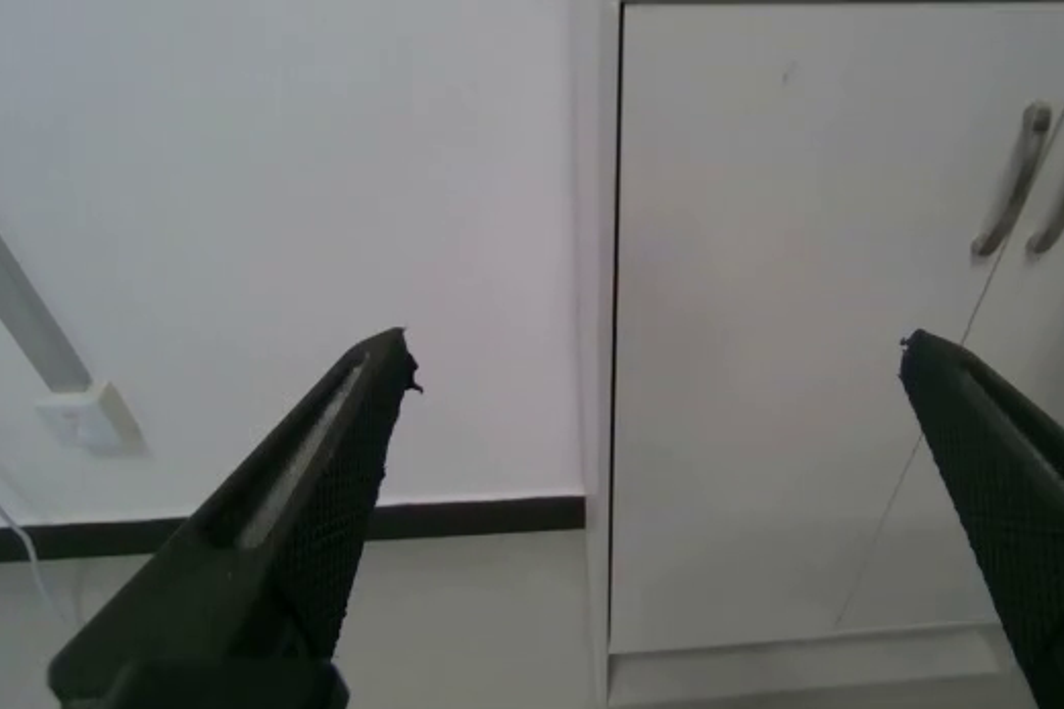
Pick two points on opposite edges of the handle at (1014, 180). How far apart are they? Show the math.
True span ~ 7.7 cm
Opposite edges: (985, 257), (1045, 103)
Span in the image = sqrt((1045 - 985)**2 + (257 - 103)**2) = 165 px
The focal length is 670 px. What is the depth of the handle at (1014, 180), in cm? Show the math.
Distance = focal length * true span / span in the image = 670 * 7.7 / 165 = 31.3 cm
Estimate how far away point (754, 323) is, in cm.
36.5
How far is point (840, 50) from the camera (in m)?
0.279
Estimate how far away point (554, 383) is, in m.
0.668
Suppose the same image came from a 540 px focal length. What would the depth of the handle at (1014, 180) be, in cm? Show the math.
Distance = focal length * true span / span in the image = 540 * 7.7 / 165 = 25.2 cm
